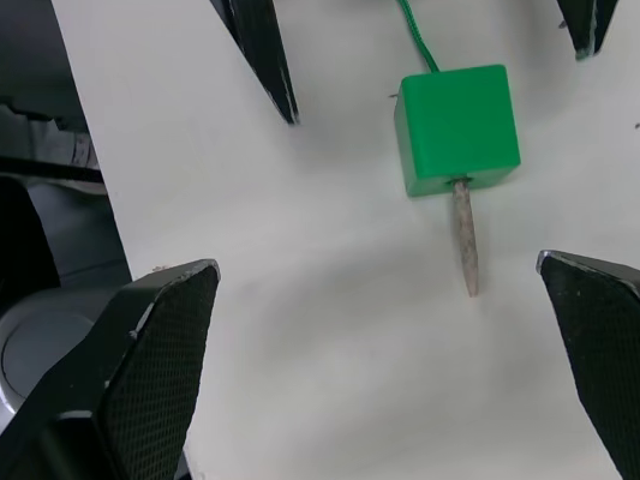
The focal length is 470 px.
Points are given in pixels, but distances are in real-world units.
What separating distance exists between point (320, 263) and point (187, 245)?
44mm

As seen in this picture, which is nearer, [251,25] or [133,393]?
[133,393]

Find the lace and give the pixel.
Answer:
(418,40)

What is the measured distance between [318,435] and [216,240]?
68 millimetres

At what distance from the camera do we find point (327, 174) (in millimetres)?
153

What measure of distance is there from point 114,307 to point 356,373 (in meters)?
0.088

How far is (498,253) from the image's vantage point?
0.472ft

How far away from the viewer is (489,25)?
154 mm

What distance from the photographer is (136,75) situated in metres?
0.165

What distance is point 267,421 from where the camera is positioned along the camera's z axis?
0.471 feet

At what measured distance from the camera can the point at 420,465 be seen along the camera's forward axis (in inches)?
5.42

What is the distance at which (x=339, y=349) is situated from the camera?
14.5cm

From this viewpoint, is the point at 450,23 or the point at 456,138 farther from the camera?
the point at 450,23

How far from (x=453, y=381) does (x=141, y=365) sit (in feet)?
0.331

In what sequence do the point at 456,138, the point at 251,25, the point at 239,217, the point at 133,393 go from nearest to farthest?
1. the point at 133,393
2. the point at 251,25
3. the point at 456,138
4. the point at 239,217

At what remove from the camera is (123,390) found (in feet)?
0.202

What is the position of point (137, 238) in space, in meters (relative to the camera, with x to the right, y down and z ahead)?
(-0.060, -0.001, 0.157)

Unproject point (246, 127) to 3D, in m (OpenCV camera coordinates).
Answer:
(-0.024, -0.038, 0.158)
